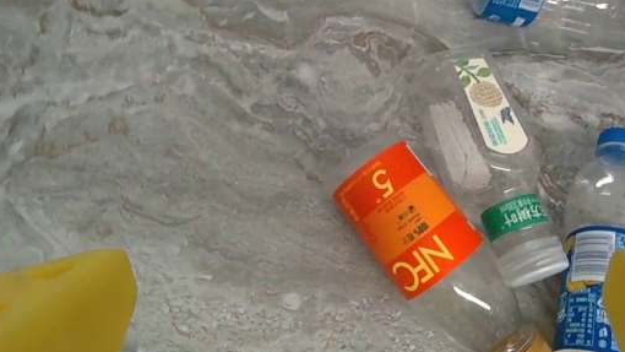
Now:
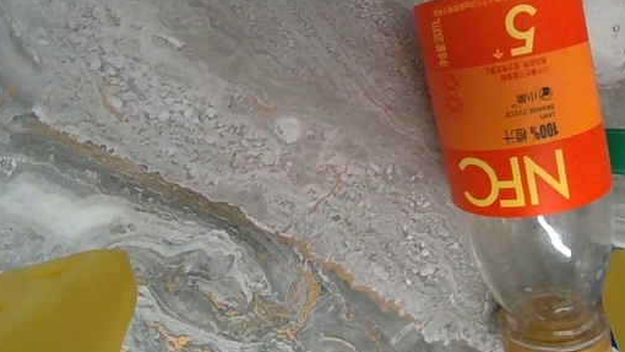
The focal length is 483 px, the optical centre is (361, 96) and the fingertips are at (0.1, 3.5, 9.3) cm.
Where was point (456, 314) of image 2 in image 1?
out of view
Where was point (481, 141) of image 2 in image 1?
[394, 251]
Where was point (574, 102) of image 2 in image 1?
[429, 206]
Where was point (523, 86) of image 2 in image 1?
[398, 210]
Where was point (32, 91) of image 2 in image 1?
[134, 341]
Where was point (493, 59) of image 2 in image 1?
[377, 204]
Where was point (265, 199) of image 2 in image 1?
out of view
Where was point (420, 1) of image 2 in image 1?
[332, 192]
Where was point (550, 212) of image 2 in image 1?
[448, 272]
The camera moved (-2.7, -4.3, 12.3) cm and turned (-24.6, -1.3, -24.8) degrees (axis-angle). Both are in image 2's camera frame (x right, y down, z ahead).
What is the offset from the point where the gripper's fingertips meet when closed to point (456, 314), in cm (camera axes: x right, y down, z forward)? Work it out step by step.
Same point in image 1: out of view, so can't triangulate
Depth by eye ≈ 20.2 cm
Right of the camera = (x − centre x) × depth ÷ focal length = (456 − 361) × 20.2 ÷ 483 = 4.0 cm
Down from the camera = (y − centre y) × depth ÷ focal length = (314 − 96) × 20.2 ÷ 483 = 9.1 cm
Offset = (right, down, depth) − fingertips = (4.0, 9.1, 20.2) − (0.1, 3.5, 9.3) = (3.9, 5.6, 10.9) cm
Would closing now pinch that exact spot? no
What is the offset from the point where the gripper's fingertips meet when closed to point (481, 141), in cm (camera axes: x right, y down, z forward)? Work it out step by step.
Same point in image 1: (394, 251)
Lens distortion: small
Without the rotation = (394, 251) rotated by (24.6, 1.3, 24.8) degrees = (382, 46)
Parallax in x = 382 − 481 = -99 px
Pixels from centre = 382 − 361 = 21 px
Depth = (focal length × move right − pixels from centre × move ahead) ÷ parallax = (483 × (-2.7) − 21 × 12.3) ÷ (-99) = (-1304.1 − 258.3) ÷ (-99) = -1562.4 ÷ (-99) = 15.8 cm
Right of the camera = (x − centre x) × depth ÷ focal length = (481 − 361) × 15.8 ÷ 483 = 3.9 cm
Down from the camera = (y − centre y) × depth ÷ focal length = (141 − 96) × 15.8 ÷ 483 = 1.5 cm
Offset = (right, down, depth) − fingertips = (3.9, 1.5, 15.8) − (0.1, 3.5, 9.3) = (3.8, -2.0, 6.5) cm
Would closing now pinch that exact spot? no
